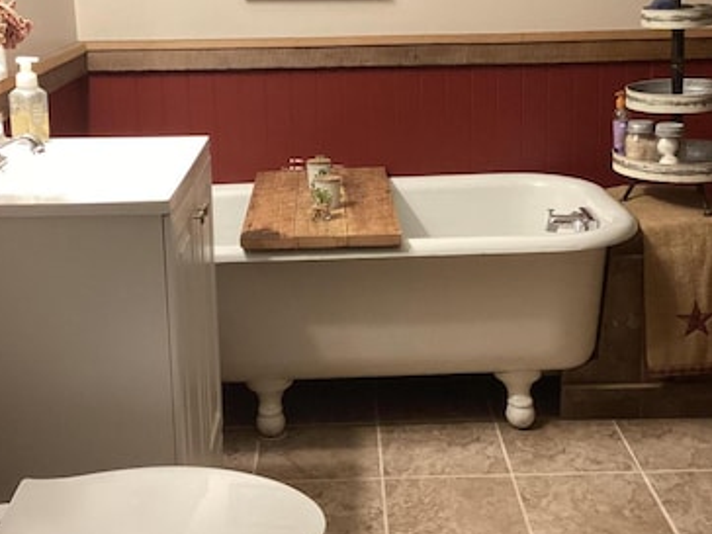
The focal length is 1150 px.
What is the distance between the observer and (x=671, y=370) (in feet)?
10.5

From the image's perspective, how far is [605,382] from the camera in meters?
3.24

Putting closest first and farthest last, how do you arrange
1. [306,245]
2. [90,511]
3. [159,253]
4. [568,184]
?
1. [90,511]
2. [159,253]
3. [306,245]
4. [568,184]

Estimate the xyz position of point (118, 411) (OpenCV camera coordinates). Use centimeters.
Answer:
(-44, 26, 214)

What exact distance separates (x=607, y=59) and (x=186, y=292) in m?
1.92

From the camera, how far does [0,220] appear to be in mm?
2043

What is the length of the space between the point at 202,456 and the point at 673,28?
1.73m

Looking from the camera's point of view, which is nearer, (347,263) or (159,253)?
(159,253)

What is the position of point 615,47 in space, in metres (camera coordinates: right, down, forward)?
(0.83, -0.70, 3.63)

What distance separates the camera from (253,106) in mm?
3684

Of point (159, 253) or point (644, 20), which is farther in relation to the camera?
point (644, 20)

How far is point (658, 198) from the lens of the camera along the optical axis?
11.1 feet

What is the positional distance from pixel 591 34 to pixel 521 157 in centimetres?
45

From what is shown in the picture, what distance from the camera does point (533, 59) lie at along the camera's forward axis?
365cm

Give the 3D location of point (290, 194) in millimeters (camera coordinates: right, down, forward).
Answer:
(-192, -213, 3377)

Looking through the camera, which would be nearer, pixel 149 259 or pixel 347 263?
pixel 149 259

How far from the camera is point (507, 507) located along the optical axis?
9.23ft

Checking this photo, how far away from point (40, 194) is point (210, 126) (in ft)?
5.34

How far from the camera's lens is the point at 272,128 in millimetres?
3712

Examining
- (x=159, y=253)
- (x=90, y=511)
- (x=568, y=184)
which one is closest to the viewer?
(x=90, y=511)

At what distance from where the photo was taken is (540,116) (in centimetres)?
371

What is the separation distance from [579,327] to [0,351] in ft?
5.34

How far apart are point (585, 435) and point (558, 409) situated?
0.16 m
